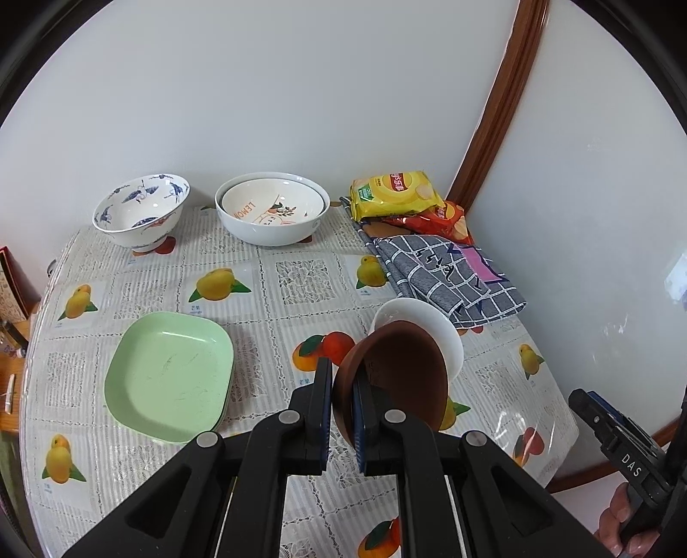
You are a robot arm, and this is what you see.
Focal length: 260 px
How far are the surface at (267, 266) and the surface at (397, 462) from each other?
1. 17.8 centimetres
2. 36.2 centimetres
Answer: 2. 36.2 centimetres
Depth reading at the surface at (339, 195)?
1. 58.7 centimetres
2. 82.9 centimetres
3. 41.5 centimetres
4. 29.4 centimetres
Answer: 1. 58.7 centimetres
Estimate the distance between the camera and the surface at (376, 472).
1. 14.1 centimetres
2. 6.7 centimetres
Answer: 2. 6.7 centimetres
How far does the camera sit from the surface at (284, 424)?
1. 3.5 centimetres
2. 7.4 centimetres
Answer: 2. 7.4 centimetres
